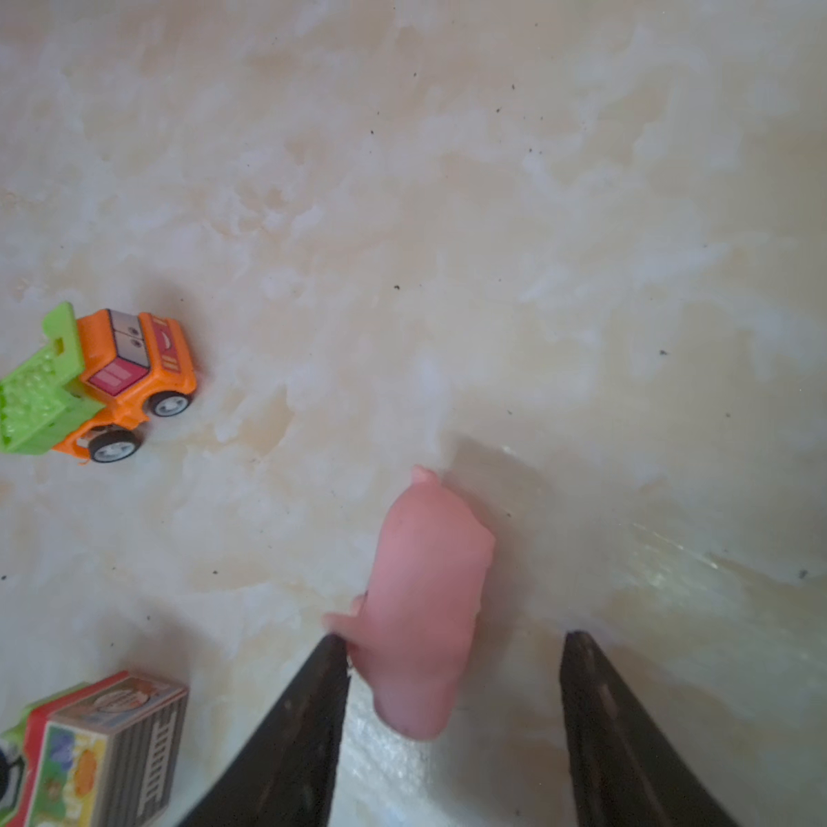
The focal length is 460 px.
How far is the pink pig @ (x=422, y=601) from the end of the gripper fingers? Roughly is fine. 0.01 m.
